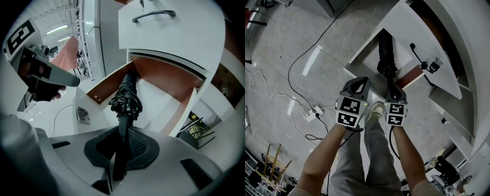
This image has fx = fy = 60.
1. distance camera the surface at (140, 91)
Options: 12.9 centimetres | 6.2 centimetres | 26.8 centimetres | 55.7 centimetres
26.8 centimetres
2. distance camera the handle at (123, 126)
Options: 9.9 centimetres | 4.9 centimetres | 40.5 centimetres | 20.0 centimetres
9.9 centimetres
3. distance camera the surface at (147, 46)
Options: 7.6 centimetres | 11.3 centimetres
11.3 centimetres
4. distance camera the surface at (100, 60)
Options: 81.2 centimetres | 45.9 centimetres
45.9 centimetres
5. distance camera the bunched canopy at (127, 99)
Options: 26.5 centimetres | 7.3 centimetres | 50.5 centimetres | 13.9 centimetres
13.9 centimetres
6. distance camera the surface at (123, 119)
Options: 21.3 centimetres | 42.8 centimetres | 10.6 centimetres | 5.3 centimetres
10.6 centimetres
